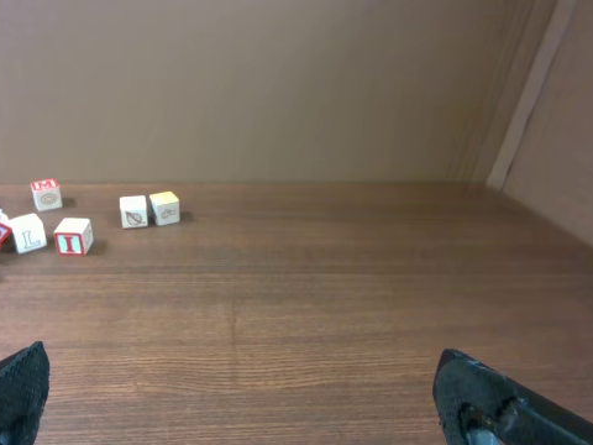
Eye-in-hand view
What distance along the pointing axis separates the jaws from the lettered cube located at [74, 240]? Around 0.31 metres forward.
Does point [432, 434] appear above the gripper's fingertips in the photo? No.
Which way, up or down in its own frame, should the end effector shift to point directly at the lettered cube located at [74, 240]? To aim directly at the lettered cube located at [74, 240], the end effector must shift, in its own frame, down.
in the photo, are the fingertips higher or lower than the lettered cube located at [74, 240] The fingertips are lower in the photo.
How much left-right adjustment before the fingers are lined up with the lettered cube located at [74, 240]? Roughly 0.18 metres left for the lettered cube located at [74, 240].
